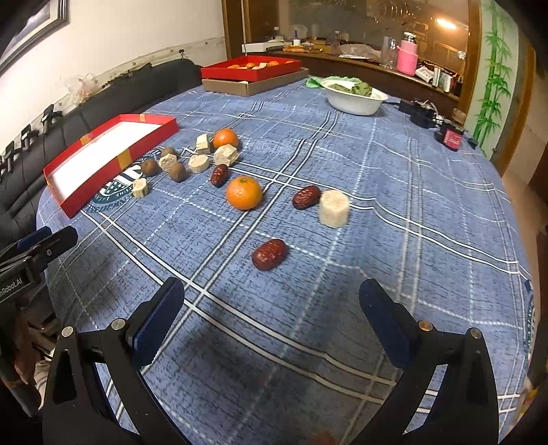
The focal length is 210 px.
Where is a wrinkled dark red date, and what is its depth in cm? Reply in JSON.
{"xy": [269, 254], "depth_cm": 15.1}
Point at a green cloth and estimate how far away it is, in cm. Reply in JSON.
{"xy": [312, 82], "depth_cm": 51.5}
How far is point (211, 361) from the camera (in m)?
0.111
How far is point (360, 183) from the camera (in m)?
0.225
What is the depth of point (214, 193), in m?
0.222
